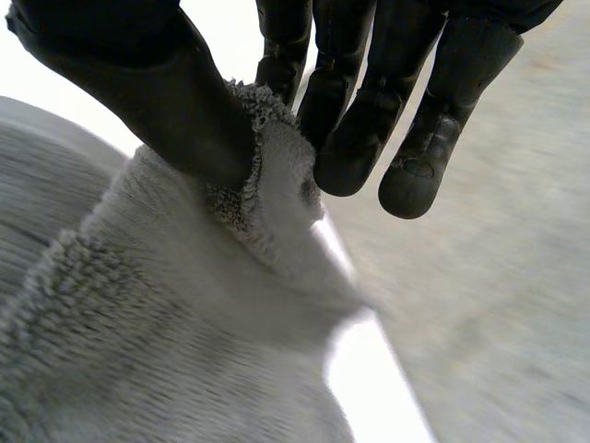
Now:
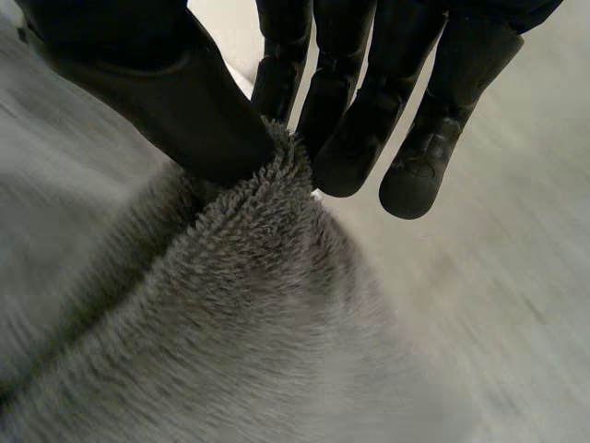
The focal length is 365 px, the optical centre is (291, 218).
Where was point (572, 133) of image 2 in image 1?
out of view
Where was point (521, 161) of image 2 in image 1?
[563, 222]
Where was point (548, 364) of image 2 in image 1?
out of view
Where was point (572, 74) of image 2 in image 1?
out of view
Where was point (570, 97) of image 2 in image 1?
out of view
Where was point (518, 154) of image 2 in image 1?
[560, 215]
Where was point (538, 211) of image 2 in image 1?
[583, 283]
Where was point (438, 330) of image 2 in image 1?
[459, 405]
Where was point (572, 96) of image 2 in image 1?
out of view
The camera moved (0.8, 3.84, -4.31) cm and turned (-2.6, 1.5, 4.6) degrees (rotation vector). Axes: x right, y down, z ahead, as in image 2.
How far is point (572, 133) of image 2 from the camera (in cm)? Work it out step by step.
In image 1: out of view, so can't triangulate
Depth by eye ≈ 48.2 cm
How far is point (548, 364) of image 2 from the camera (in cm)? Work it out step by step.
In image 1: out of view, so can't triangulate
Depth by eye ≈ 43.7 cm
